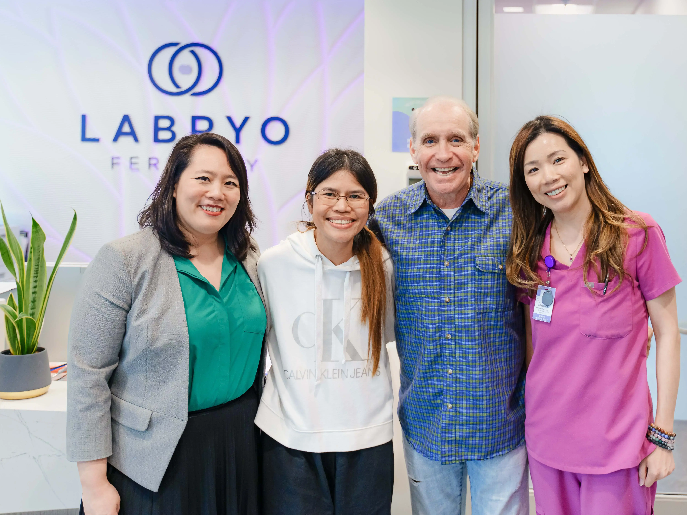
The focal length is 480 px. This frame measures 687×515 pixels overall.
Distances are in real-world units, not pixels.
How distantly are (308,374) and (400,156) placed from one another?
1.43 m

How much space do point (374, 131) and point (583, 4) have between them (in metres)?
1.34

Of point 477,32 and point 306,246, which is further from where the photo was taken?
point 477,32

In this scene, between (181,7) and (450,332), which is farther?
(181,7)

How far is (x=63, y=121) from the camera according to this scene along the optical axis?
118 inches

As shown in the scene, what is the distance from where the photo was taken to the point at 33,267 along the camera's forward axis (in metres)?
2.20

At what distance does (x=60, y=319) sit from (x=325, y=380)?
2.38 metres

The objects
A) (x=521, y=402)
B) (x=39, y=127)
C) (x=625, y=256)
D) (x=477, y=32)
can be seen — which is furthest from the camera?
(x=39, y=127)

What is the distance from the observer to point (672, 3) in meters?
2.51

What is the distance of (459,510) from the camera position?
1.66m

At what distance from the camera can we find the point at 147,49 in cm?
296

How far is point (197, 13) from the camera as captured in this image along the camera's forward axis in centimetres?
291

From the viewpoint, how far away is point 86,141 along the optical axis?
2999mm

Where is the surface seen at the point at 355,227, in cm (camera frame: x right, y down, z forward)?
(4, -9, 146)

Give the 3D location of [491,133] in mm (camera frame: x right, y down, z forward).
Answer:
(809, -681, 2586)

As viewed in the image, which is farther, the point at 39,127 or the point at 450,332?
the point at 39,127

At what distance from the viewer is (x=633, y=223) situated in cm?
139

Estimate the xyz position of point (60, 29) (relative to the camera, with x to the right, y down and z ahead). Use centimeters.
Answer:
(-172, -138, 296)

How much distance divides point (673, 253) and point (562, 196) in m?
1.62

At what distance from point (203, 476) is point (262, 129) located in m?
2.09

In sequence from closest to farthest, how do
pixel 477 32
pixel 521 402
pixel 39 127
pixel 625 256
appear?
pixel 625 256
pixel 521 402
pixel 477 32
pixel 39 127

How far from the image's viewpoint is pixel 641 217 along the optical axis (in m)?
1.40

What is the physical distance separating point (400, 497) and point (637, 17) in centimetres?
291
